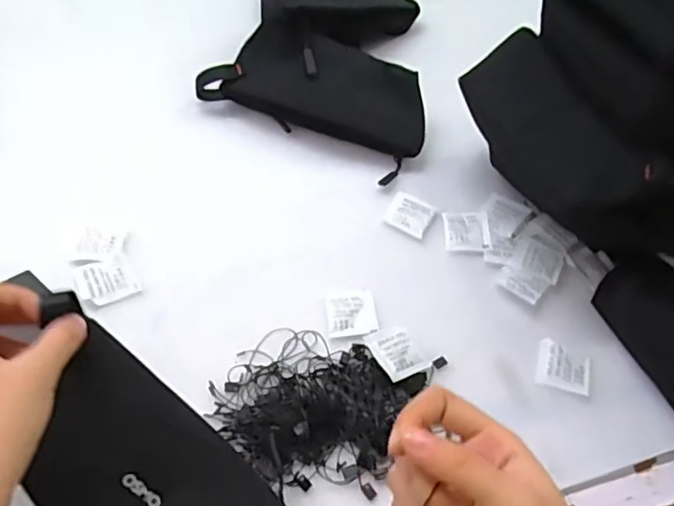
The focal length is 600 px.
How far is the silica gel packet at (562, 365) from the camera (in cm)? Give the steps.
Endpoints: (537, 360), (590, 374)
Actual size ~ 4.2 cm
Size in the image = sqrt((590 - 537)**2 + (374 - 360)**2) = 55 px
Depth = focal length * actual size / size in the image = 600 * 4.2 / 55 = 45.8 cm
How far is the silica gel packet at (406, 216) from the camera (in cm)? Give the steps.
Endpoints: (389, 204), (429, 224)
Actual size ~ 4.0 cm
Size in the image = sqrt((429 - 389)**2 + (224 - 204)**2) = 45 px
Depth = focal length * actual size / size in the image = 600 * 4.0 / 45 = 53.3 cm
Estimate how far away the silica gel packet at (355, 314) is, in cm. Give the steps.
Endpoints: (326, 315), (377, 315)
Actual size ~ 4.0 cm
Size in the image = 377 - 326 = 51 px
Depth = focal length * actual size / size in the image = 600 * 4.0 / 51 = 47.1 cm
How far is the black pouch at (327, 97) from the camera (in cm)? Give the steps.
Endpoints: (196, 94), (422, 94)
Actual size ~ 21.6 cm
Size in the image = 422 - 196 = 226 px
Depth = focal length * actual size / size in the image = 600 * 21.6 / 226 = 57.3 cm
